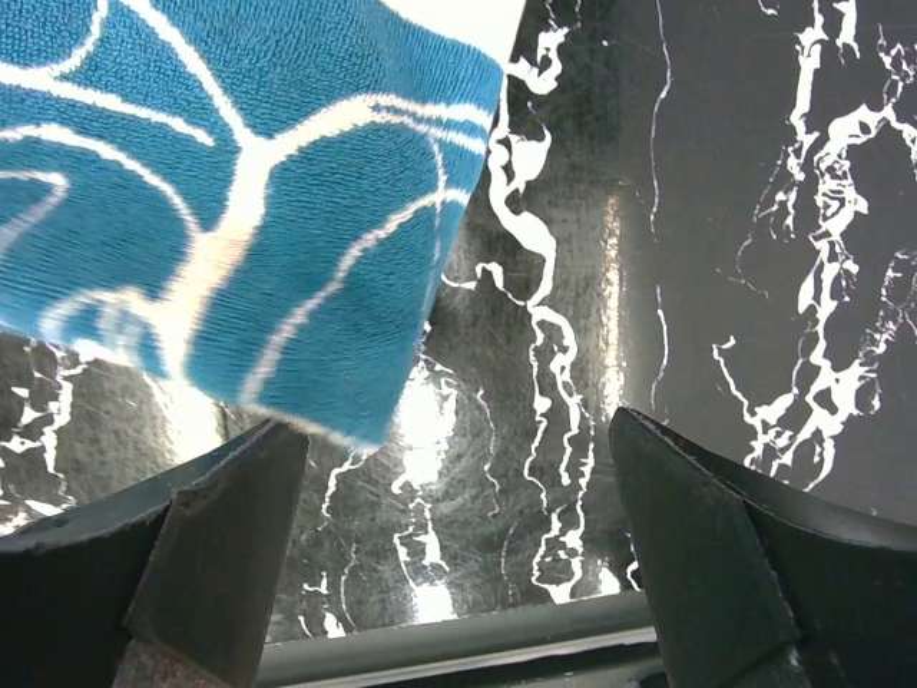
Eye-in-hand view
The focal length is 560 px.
### Whether the towel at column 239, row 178 is to the gripper's right. Return a boolean.
false

### How far in the gripper's pointing direction does the towel lie beyond the fingertips? Answer in m. Reply in plain English.
Counting only the direction the gripper points, the towel is ahead of the jaw tips by 0.053 m.

